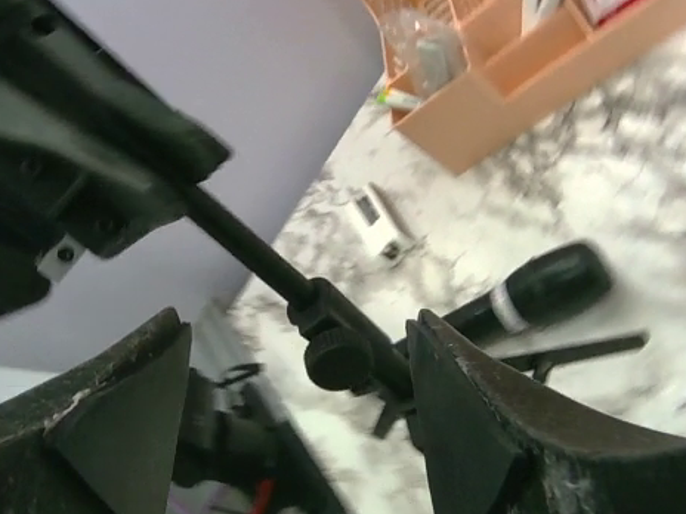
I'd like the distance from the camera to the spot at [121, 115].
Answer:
14.9 centimeters from the camera.
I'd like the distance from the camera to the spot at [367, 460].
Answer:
48.1 centimeters from the camera.
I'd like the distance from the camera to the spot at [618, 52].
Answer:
45.1 centimeters from the camera.
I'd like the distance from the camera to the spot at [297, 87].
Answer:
75.4 centimeters from the camera.
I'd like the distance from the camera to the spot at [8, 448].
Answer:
6.5 centimeters from the camera.
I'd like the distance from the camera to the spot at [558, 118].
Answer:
49.1 centimeters from the camera.
